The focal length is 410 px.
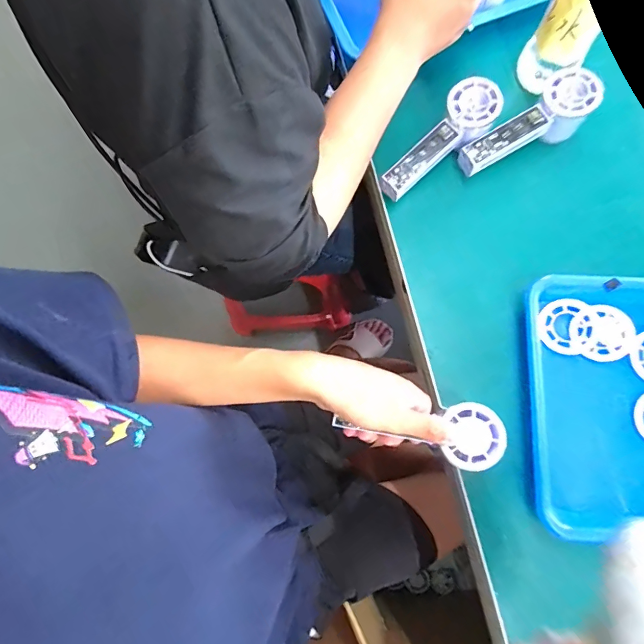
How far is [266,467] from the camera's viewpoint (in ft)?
1.388

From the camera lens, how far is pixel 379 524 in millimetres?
593

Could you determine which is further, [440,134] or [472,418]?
[440,134]

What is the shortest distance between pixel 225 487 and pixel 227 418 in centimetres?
7.5

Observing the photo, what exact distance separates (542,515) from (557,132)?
16.37 inches

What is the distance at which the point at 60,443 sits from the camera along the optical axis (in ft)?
0.713

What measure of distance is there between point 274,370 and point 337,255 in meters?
0.320

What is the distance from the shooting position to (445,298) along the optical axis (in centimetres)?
46.4

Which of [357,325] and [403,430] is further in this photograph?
[357,325]

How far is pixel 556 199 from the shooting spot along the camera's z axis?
0.472 m

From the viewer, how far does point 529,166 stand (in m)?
0.478

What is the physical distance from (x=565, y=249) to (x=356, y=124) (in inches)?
10.64

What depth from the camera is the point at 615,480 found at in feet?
1.295

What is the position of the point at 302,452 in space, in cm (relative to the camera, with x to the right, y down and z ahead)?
(-2.6, 18.1, 56.6)

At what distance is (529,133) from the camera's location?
1.465 ft

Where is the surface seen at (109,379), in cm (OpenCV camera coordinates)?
(-16.9, 4.6, 32.7)

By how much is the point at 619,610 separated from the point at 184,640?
0.808 ft

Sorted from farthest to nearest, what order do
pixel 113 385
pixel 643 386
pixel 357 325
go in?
pixel 357 325 → pixel 643 386 → pixel 113 385

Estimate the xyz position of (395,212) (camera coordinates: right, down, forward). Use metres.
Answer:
(0.083, -0.125, 0.466)

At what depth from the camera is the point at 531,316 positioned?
0.420 metres

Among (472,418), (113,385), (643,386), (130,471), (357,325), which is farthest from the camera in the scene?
(357,325)

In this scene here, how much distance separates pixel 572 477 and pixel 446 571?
0.695 metres

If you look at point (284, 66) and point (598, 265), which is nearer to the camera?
point (284, 66)
